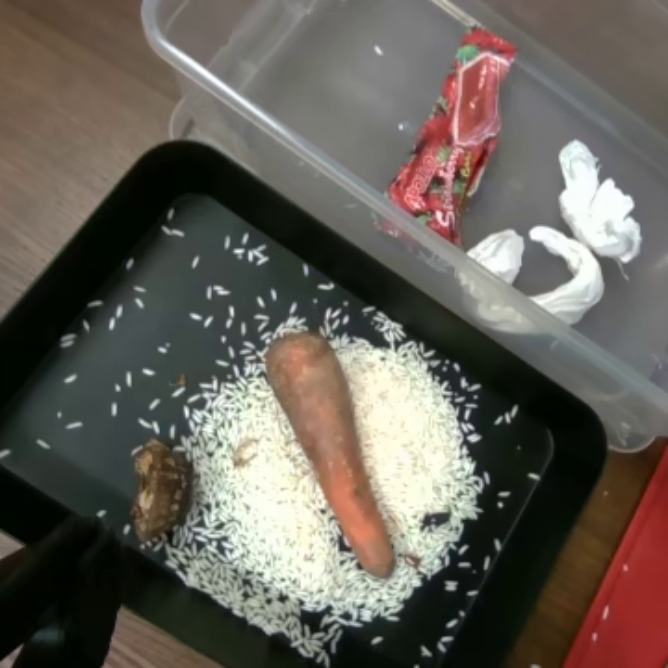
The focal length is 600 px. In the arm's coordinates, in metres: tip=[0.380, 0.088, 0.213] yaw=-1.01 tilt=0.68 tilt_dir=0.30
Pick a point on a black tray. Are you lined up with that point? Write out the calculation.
Black tray: pixel (2, 372)
Spot straight below the gripper: (321, 487)
Gap right in the picture ≈ -0.147 m
Gap up in the picture ≈ 0.051 m
Picture right, in the arm's axes = (cos(yaw), sin(yaw)) = (cos(-1.01), sin(-1.01)) = (0.532, -0.847)
Picture up, in the arm's axes = (-sin(yaw), cos(yaw)) = (0.847, 0.532)
Move = gap right × picture right + gap up × picture up = -0.147 × (0.532, -0.847) + 0.051 × (0.847, 0.532) = (-0.035, 0.152) m
Goal = tip + move = (0.380, 0.088) + (-0.035, 0.152) = (0.345, 0.240) m
Distance to move = √((-0.035)² + 0.152²) = 0.156 m
Lined up (within 0.02 m)? 0.156 ≥ 0.02, so no
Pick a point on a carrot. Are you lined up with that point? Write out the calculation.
Carrot: pixel (327, 446)
Spot straight below the gripper: (321, 487)
Gap right in the picture ≈ 0.001 m
Gap up in the picture ≈ 0.019 m
Picture right, in the arm's axes = (cos(yaw), sin(yaw)) = (cos(-1.01), sin(-1.01)) = (0.532, -0.847)
Picture up, in the arm's axes = (-sin(yaw), cos(yaw)) = (0.847, 0.532)
Move = gap right × picture right + gap up × picture up = 0.001 × (0.532, -0.847) + 0.019 × (0.847, 0.532) = (0.017, 0.009) m
Goal = tip + move = (0.380, 0.088) + (0.017, 0.009) = (0.397, 0.097) m
Distance to move = √(0.017² + 0.009²) = 0.019 m
Lined up (within 0.02 m)? 0.019 < 0.02, so yes
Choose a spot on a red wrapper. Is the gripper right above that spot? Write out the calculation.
Red wrapper: pixel (453, 130)
Spot straight below the gripper: (321, 487)
Gap right in the picture ≈ 0.066 m
Gap up in the picture ≈ 0.194 m
Picture right, in the arm's axes = (cos(yaw), sin(yaw)) = (cos(-1.01), sin(-1.01)) = (0.532, -0.847)
Picture up, in the arm's axes = (-sin(yaw), cos(yaw)) = (0.847, 0.532)
Move = gap right × picture right + gap up × picture up = 0.066 × (0.532, -0.847) + 0.194 × (0.847, 0.532) = (0.199, 0.047) m
Goal = tip + move = (0.380, 0.088) + (0.199, 0.047) = (0.579, 0.135) m
Distance to move = √(0.199² + 0.047²) = 0.204 m
Lined up (within 0.02 m)? 0.204 ≥ 0.02, so no
